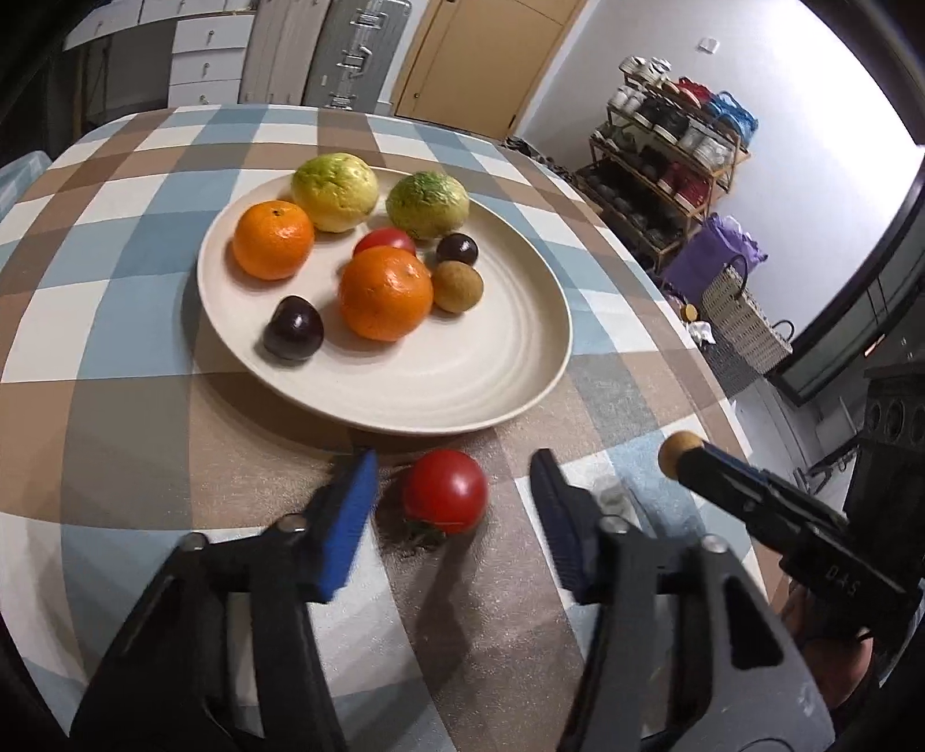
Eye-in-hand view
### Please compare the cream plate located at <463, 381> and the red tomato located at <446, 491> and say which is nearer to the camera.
the red tomato

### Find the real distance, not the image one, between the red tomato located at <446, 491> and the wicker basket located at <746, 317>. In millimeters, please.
roughly 1098 mm

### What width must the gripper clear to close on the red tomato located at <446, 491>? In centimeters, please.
roughly 3.0 cm

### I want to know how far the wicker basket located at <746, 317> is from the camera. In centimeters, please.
roughly 77.4 cm

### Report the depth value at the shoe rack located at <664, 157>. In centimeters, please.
roughly 121.7 cm

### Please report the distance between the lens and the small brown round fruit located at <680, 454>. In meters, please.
roughly 0.139 m

